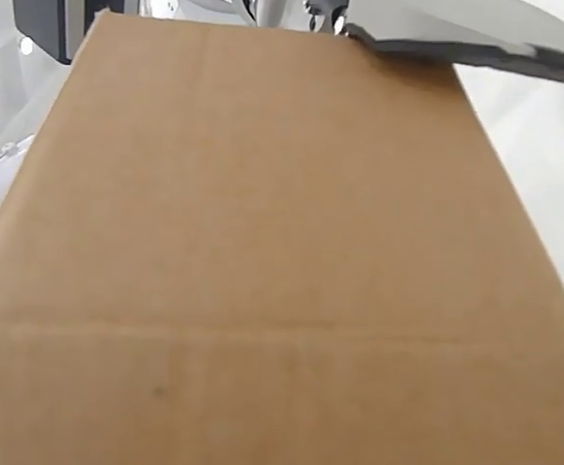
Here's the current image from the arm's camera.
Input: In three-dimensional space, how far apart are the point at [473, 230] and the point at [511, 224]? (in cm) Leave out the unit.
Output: 0.7
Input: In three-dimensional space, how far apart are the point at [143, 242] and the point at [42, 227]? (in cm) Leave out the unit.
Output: 1.4
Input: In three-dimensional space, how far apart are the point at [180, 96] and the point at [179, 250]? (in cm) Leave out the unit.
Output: 3.3
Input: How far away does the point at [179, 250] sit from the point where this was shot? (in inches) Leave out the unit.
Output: 2.5
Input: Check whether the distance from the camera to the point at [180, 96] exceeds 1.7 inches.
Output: Yes
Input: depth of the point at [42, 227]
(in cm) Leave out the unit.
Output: 6.4
